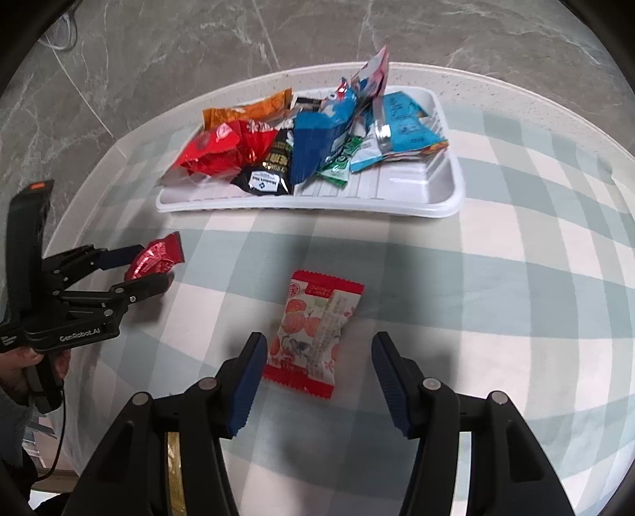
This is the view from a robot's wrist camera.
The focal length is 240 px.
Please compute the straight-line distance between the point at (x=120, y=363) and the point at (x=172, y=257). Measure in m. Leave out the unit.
0.123
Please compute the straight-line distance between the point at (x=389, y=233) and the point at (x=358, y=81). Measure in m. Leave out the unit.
0.140
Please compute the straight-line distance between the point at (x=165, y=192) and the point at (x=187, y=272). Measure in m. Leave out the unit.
0.102
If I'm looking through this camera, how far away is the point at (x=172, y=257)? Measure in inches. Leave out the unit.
7.4
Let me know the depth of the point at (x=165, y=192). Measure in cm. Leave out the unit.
21.1
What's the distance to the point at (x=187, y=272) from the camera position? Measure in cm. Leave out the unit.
18.8
